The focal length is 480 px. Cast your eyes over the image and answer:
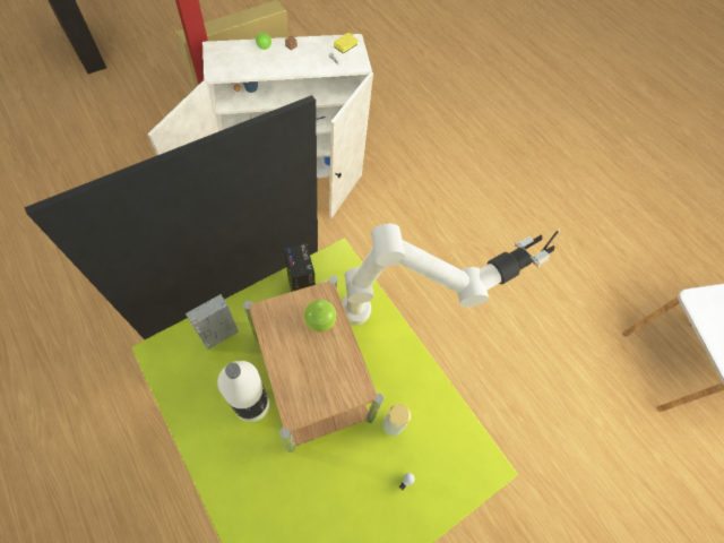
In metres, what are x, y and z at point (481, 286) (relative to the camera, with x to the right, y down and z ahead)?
(0.277, 0.035, 1.112)

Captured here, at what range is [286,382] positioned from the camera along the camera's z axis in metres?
1.057

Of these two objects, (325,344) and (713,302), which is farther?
(713,302)

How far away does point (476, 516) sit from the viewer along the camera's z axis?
1990mm

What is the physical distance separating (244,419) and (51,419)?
1.365m

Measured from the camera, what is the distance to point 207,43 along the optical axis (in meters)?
2.185

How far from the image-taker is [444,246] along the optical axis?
102.80 inches

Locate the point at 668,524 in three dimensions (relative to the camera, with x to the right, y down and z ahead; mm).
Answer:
(1296, 1071, 2030)

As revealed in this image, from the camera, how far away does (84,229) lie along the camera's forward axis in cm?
112.8

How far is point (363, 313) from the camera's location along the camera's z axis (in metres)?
1.353

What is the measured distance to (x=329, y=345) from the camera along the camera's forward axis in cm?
110.5

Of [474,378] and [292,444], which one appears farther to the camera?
[474,378]

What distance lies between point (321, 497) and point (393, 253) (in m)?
0.615

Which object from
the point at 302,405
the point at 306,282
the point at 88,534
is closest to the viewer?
the point at 302,405

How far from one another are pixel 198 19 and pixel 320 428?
1861mm

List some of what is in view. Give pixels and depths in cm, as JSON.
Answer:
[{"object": "bottle", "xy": [243, 390], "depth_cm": 101.2}, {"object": "can", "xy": [396, 419], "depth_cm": 112.4}, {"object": "box", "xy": [299, 267], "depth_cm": 125.1}]

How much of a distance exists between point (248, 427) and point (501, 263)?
750mm

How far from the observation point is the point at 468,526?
1970 millimetres
